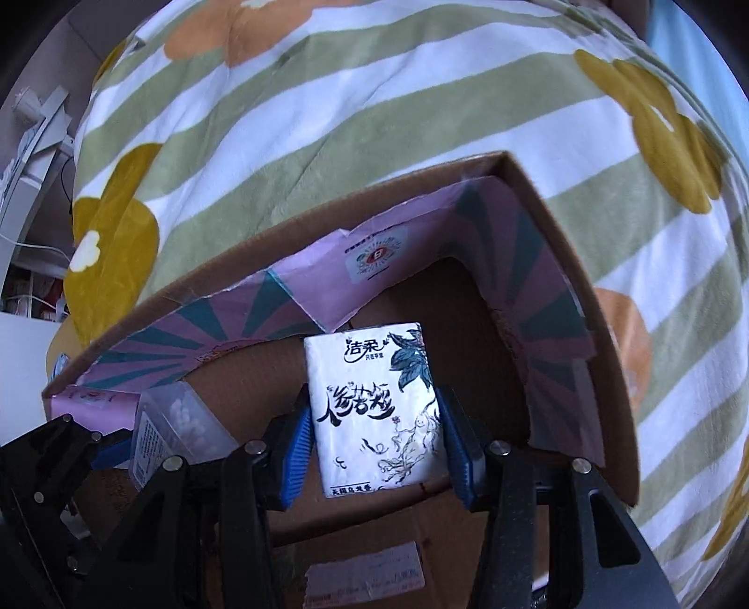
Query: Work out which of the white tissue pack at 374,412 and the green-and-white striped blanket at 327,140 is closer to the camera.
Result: The white tissue pack is the nearer one.
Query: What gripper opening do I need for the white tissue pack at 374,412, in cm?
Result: Just about 4.6 cm.
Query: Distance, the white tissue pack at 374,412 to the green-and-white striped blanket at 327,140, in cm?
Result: Estimated: 20.2 cm.
